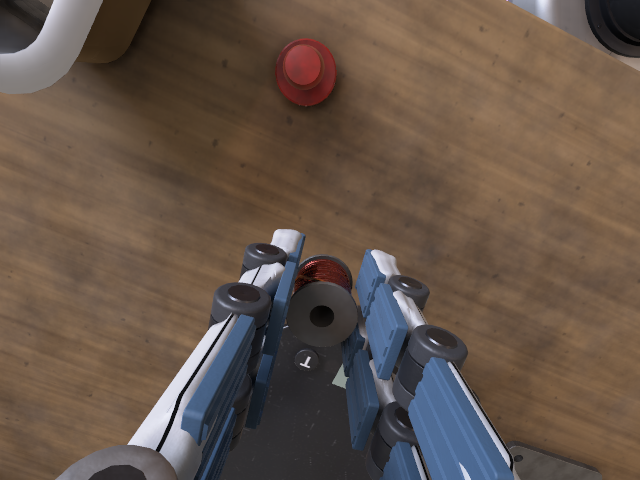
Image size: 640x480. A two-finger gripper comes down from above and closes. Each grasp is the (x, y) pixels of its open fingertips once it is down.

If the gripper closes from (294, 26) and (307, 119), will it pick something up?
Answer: Yes

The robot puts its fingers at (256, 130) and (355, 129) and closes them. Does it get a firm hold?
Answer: No

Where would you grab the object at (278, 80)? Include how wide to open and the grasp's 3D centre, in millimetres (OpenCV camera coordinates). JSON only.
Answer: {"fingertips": [[263, 95], [350, 52]], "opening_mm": 58, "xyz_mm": [-8, -99, 217]}

